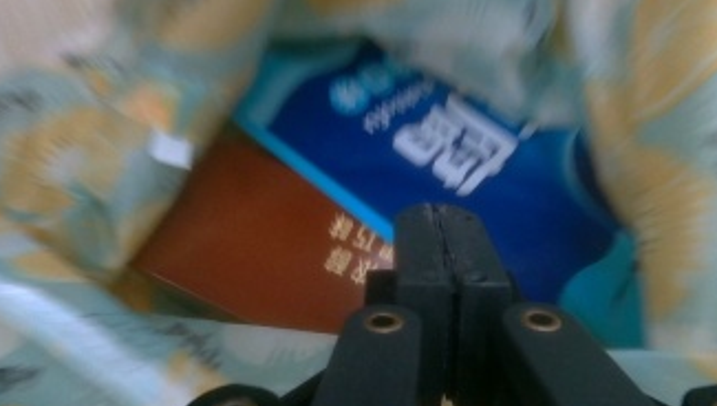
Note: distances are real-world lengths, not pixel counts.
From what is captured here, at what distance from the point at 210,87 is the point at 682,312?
0.165m

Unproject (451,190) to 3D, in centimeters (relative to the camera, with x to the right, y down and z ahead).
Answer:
(3.2, -0.4, 16.4)

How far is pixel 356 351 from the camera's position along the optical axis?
64 millimetres

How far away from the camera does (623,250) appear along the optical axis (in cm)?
15.8

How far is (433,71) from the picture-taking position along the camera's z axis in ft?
0.587

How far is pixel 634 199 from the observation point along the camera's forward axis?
15.4 cm

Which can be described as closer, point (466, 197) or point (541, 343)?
point (541, 343)

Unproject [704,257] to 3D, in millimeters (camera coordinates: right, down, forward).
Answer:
(95, 15, 124)

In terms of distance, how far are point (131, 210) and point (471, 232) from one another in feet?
0.393

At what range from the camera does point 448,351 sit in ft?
0.262

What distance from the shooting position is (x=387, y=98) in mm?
177

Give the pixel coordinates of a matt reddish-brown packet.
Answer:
[263, 246]

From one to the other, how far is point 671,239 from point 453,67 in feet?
0.305

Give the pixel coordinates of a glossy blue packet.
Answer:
[473, 166]

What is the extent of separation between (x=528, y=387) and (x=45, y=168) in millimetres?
170

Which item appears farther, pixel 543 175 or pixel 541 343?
pixel 543 175

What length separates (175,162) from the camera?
16.9 cm

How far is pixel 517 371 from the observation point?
0.204 feet

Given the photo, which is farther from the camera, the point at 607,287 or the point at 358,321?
the point at 607,287
